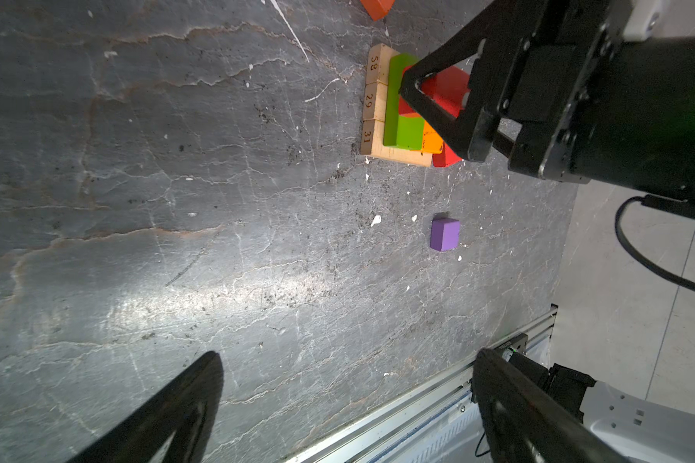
What's the sideways correction so the jaws line up with the purple cube?
(A) right by 10 cm (B) left by 10 cm
A
Project the fingertip-to-purple cube vector onto the approach axis: how long is it?
(A) 10 cm (B) 18 cm (C) 5 cm (D) 3 cm
B
